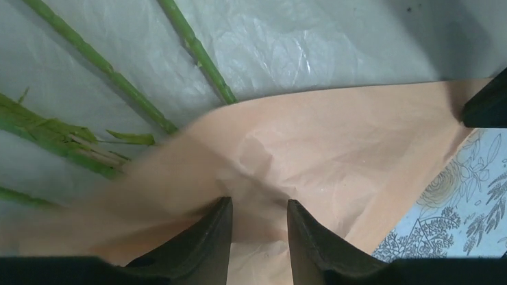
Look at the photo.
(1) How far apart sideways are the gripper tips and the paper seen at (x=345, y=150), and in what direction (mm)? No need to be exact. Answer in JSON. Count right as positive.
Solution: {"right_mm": 45}
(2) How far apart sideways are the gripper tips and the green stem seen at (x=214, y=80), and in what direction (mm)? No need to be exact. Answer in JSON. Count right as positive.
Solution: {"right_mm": -21}
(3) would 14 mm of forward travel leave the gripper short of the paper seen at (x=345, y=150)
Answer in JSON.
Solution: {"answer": true}
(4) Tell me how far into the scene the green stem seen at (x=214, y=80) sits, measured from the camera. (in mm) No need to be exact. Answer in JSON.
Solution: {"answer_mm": 136}
